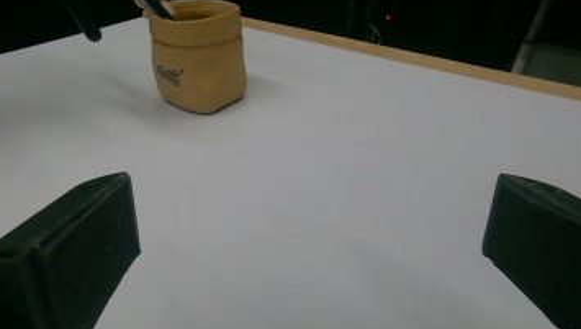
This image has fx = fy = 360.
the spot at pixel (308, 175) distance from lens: 0.236 m
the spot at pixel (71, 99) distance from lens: 0.333 m
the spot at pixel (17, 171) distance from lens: 0.242 m
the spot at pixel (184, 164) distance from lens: 0.247 m
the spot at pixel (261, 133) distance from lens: 0.280 m
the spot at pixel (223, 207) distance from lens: 0.211 m
